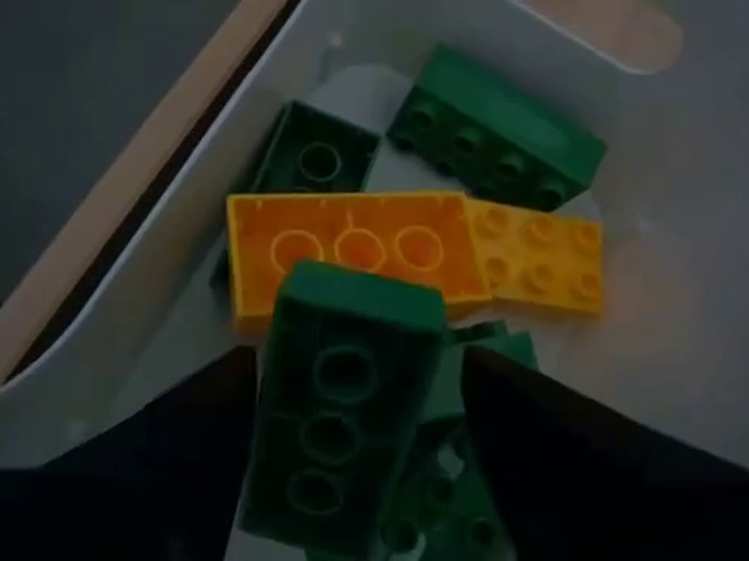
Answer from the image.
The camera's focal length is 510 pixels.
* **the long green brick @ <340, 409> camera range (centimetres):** 9.4
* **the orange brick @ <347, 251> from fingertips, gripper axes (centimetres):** left 0.3, then up 2.0, then forward 2.5
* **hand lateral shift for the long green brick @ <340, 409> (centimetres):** left 0.6
